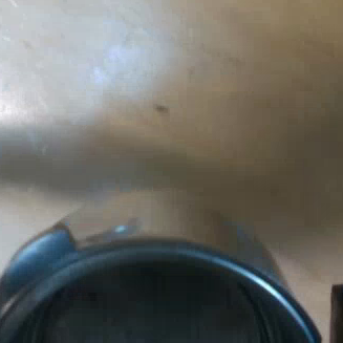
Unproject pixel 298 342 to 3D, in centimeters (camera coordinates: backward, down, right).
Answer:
(-10.7, 2.9, 2.1)

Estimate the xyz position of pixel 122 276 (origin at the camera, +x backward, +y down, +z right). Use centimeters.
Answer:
(-12.4, 2.1, -1.0)

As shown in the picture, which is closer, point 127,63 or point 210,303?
point 210,303

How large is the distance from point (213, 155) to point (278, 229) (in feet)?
0.104

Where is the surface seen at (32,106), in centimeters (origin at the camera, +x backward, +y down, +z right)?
(-19.8, -2.0, -4.3)

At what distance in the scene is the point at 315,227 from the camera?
204mm

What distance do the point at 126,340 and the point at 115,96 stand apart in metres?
0.090

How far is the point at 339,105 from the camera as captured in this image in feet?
0.632

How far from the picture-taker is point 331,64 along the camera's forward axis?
0.621 feet

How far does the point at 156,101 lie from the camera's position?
195 mm

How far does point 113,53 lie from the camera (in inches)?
7.55

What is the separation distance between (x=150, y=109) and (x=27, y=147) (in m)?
0.041

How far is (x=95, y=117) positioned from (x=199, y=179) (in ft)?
0.124

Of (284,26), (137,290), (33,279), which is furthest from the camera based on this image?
(284,26)

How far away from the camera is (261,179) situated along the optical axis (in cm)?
20.0

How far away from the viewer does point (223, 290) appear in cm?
12.6

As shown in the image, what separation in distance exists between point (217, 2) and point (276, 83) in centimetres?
2.9

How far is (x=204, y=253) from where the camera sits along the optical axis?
0.332 ft

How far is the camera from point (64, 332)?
0.123m

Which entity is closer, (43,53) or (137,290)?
(137,290)

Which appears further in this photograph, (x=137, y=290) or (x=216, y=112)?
(x=216, y=112)

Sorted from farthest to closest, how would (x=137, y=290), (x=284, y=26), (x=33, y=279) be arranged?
(x=284, y=26)
(x=137, y=290)
(x=33, y=279)

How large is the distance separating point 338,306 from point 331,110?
9.4 centimetres
